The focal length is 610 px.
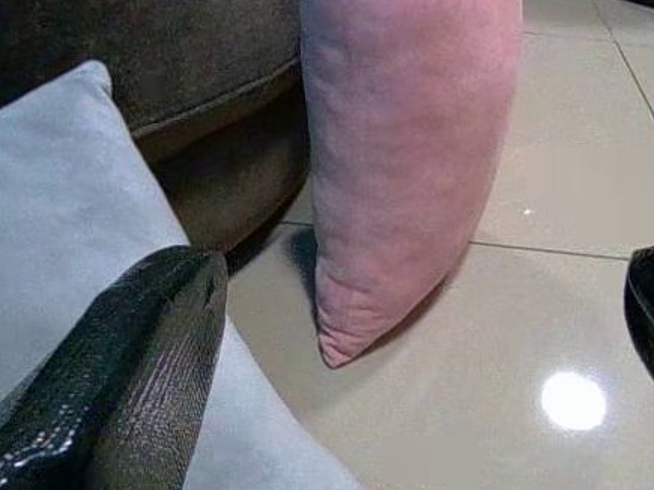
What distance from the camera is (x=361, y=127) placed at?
1.371 feet

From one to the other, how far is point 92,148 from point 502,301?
1.409 ft

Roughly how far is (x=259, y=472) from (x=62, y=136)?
7.69 inches

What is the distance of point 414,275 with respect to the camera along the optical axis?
1.664 feet

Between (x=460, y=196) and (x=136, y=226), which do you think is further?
(x=460, y=196)

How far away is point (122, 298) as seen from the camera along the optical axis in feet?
0.265

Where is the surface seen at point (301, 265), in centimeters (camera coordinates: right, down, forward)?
(-2.5, 2.0, 63.4)

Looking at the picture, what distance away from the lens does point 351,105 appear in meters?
0.412

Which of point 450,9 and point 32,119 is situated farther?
point 450,9

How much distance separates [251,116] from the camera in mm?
495

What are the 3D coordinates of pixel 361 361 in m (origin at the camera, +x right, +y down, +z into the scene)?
(0.032, 0.104, 0.558)

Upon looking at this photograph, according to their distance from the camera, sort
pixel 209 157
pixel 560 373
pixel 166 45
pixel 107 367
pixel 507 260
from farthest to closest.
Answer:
pixel 507 260
pixel 560 373
pixel 209 157
pixel 166 45
pixel 107 367

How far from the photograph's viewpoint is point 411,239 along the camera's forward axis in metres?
0.479

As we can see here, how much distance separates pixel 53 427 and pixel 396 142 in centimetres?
37.5

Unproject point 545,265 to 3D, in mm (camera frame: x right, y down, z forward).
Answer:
(236, 22, 647)

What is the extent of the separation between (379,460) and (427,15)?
339 millimetres

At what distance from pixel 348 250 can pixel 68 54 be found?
23.9 cm

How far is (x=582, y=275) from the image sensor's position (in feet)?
2.092

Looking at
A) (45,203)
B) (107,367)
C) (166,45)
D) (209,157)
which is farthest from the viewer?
(209,157)

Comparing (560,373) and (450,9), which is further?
(560,373)

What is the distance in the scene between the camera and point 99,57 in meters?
0.355

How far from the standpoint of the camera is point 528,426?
515 mm

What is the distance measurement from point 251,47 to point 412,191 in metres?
0.153
